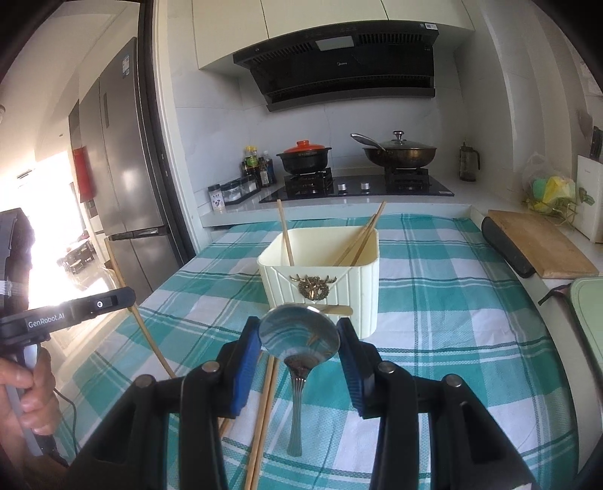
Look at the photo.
Please tell me the depth of the black range hood located at <339, 63> as seen from the camera. Tell me briefly.
About 77.2 centimeters.
I want the one farther from the camera, the point at <395, 167> or the point at <383, 221>. Answer in a sentence.
The point at <395, 167> is further.
Range to the grey fridge located at <124, 150>? Tell me briefly.
Roughly 80.8 centimeters from the viewpoint.
How far is the grey fridge located at <124, 150> from the black range hood located at <339, 63>? Tell me briefly.
Close to 111.9 centimeters.
